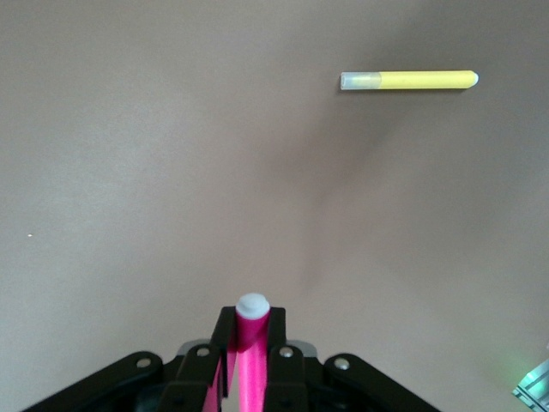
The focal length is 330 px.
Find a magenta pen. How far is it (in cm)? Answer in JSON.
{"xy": [250, 352], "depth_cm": 14.2}
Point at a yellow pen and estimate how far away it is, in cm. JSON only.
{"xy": [408, 81], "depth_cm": 30.9}
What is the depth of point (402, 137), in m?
0.338
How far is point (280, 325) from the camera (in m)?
0.141
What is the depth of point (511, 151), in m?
0.355
